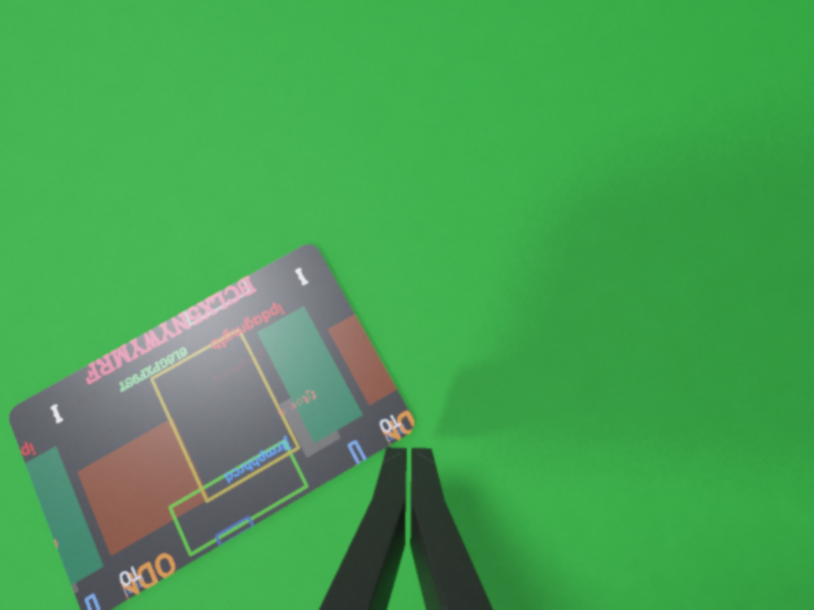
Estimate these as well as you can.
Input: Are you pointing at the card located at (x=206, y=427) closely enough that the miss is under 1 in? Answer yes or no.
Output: no
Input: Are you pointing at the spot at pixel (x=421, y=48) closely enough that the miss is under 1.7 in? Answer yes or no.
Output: no
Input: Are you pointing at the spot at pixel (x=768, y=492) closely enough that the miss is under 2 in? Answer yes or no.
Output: no
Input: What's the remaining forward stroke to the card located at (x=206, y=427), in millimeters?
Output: I'd say 20 mm.
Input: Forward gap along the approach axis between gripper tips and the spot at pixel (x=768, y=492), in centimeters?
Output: Approx. 0.8 cm.
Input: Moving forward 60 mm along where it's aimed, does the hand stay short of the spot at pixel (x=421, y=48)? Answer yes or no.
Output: yes
